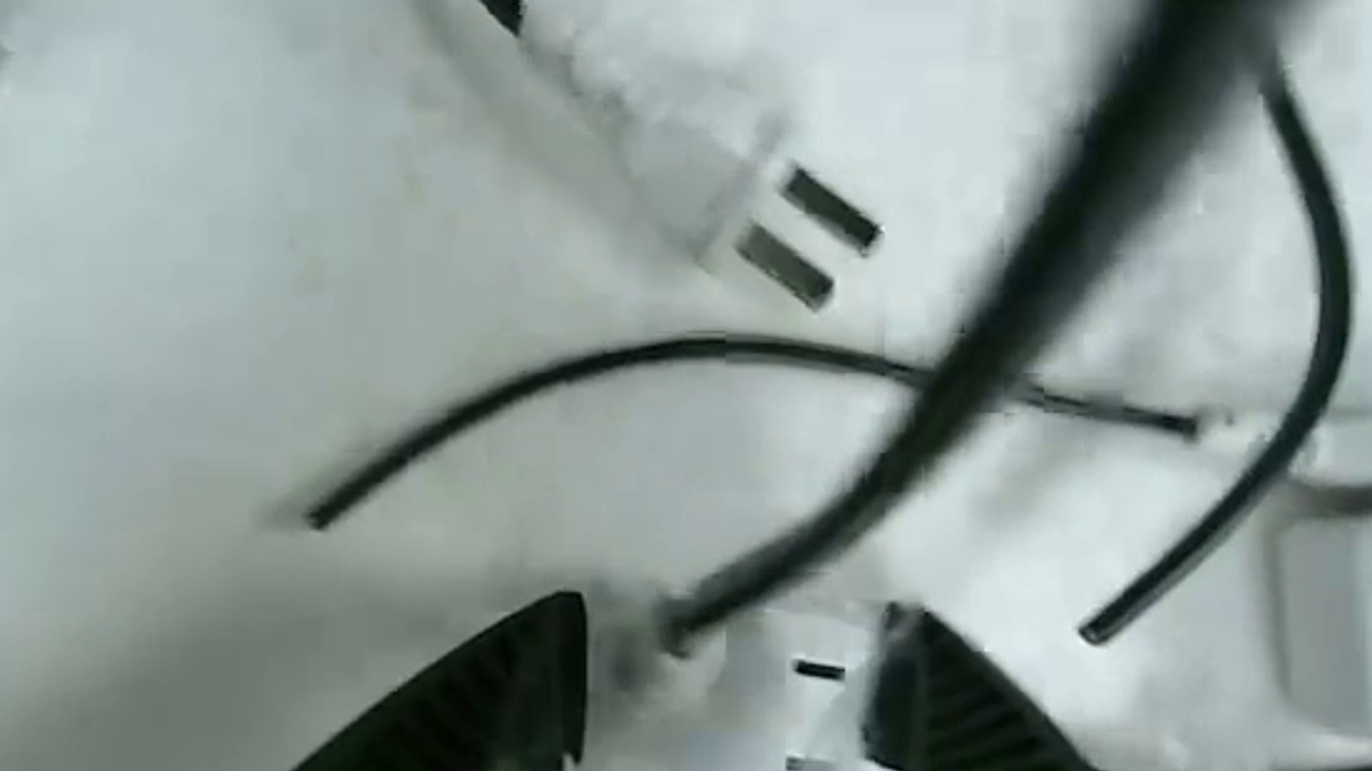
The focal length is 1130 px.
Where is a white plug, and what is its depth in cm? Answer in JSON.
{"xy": [699, 138], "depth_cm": 17.2}
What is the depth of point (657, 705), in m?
0.16
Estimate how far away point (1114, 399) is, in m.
0.17
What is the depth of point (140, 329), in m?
0.16
